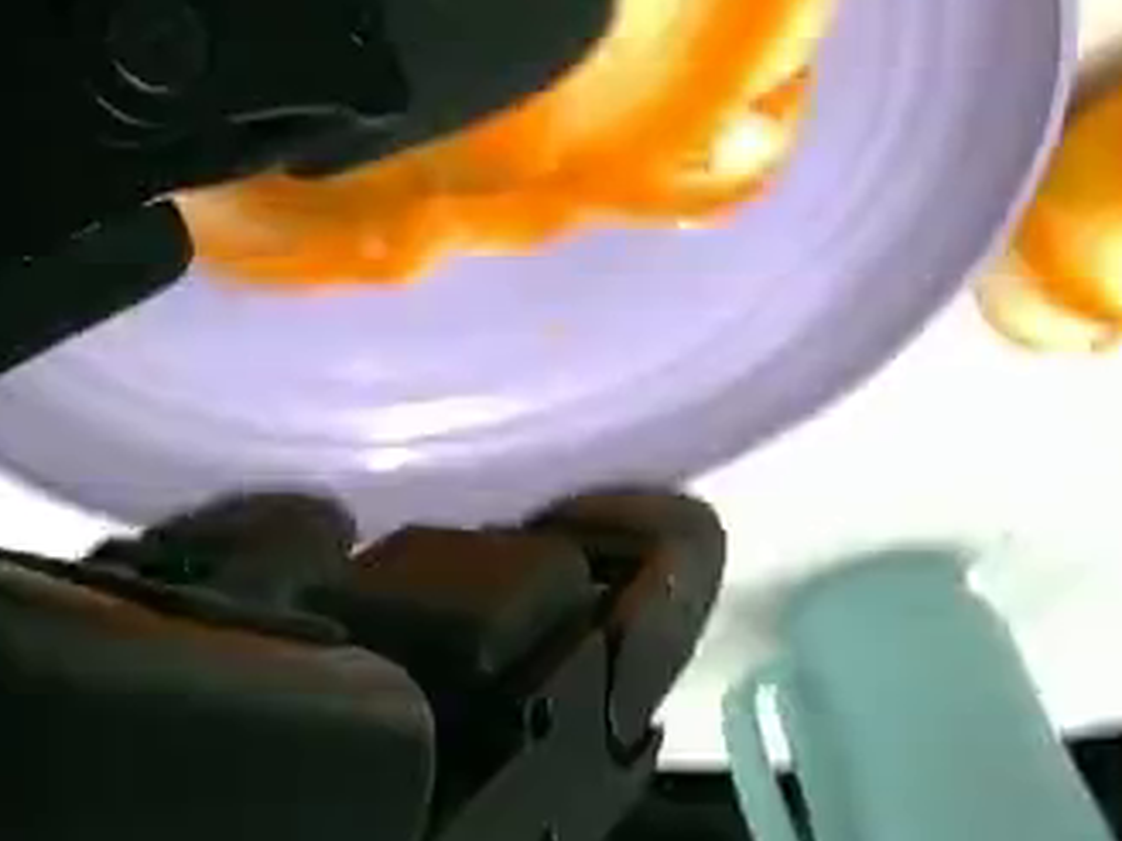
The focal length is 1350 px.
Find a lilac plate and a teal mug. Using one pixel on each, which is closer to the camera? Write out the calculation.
Lilac plate: at (610, 357), depth ≈ 27.4 cm
Teal mug: at (952, 829), depth ≈ 34.1 cm
Comparison: 27.4 < 34.1
Closer to the camera: lilac plate
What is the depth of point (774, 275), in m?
0.259
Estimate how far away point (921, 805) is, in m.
0.346
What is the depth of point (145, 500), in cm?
26.2
